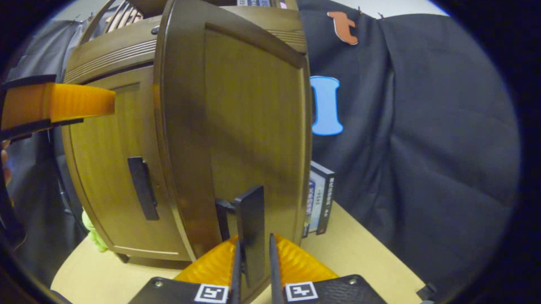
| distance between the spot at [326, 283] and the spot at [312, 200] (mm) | 462 |
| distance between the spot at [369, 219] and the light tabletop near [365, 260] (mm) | 605 |
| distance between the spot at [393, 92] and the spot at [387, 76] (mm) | 101 |
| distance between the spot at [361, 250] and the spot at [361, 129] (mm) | 576 |
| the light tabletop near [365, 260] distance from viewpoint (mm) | 368 |
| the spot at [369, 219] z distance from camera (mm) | 875 |
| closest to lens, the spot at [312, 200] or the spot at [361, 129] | spot at [312, 200] |
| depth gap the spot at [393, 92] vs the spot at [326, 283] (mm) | 684 |
